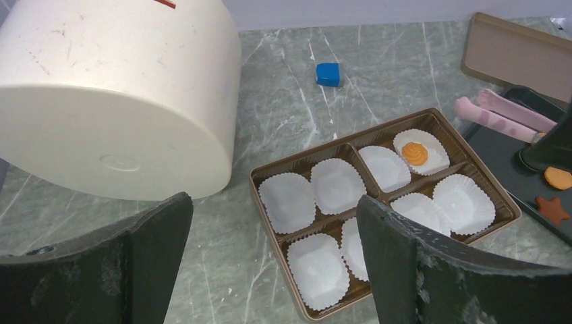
Query: Camera's-eye view: which sideways move, right or left, would carry the gripper clear of the orange round cookie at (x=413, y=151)?
Result: left
Query: To close the sideways distance to the blue cube at (x=330, y=73), should the arm shift left or right as seen by the wrist camera?
Result: right
Query: In top-left-origin pixel coordinates, would checking whether the y of the blue cube at (x=330, y=73) is below the y of the orange round cookie numerically return true?
Result: yes
Query: To reach the orange round cookie from the image centre, should the gripper move towards or away from the image's left edge?
Result: away from
